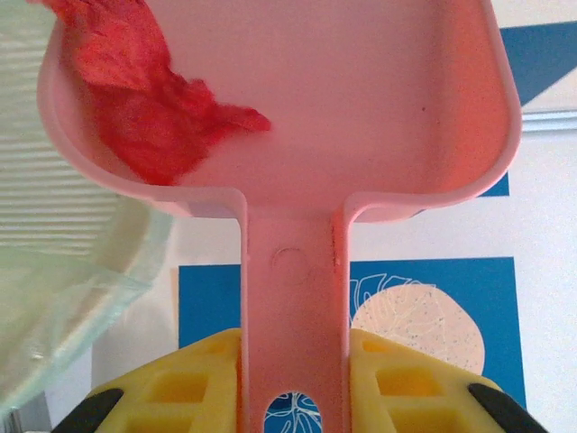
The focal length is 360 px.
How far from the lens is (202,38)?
5.46 inches

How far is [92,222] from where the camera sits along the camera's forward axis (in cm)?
18.4

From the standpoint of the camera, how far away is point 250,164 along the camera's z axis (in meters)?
0.128

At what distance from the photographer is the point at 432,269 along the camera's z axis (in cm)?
64.5

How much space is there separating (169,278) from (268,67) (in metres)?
0.611

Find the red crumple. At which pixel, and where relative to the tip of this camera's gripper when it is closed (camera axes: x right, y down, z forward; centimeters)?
[153,117], offset (-4.9, -7.0, 3.1)

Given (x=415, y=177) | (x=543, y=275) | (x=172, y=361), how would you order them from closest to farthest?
1. (x=172, y=361)
2. (x=415, y=177)
3. (x=543, y=275)

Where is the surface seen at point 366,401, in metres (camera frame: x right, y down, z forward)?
(0.014, 0.033, 0.063)

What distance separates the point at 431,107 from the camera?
134 mm

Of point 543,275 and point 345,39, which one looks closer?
point 345,39

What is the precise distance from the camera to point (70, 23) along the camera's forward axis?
10.7 cm

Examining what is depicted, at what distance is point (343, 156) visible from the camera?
5.14 inches

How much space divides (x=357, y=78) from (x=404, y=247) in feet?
1.829

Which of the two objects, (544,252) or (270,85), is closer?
(270,85)

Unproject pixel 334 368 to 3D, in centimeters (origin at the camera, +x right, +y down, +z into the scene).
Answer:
(1.0, 3.4, 7.9)

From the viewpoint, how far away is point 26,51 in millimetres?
178

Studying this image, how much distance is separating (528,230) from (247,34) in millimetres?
680

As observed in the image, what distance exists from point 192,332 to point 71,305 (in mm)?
569
